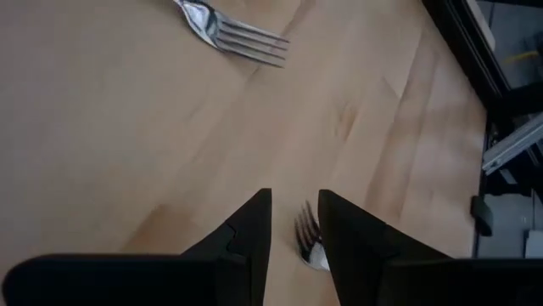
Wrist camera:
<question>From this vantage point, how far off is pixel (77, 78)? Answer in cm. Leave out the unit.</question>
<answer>12.2</answer>
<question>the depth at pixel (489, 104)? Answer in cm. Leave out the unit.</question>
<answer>42.1</answer>
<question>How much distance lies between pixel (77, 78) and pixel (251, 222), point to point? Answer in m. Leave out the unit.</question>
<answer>0.109</answer>
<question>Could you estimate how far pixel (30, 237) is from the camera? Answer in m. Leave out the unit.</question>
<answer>0.106</answer>
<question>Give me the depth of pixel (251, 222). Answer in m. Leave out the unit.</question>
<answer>0.074</answer>
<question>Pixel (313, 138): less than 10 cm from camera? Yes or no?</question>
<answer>no</answer>
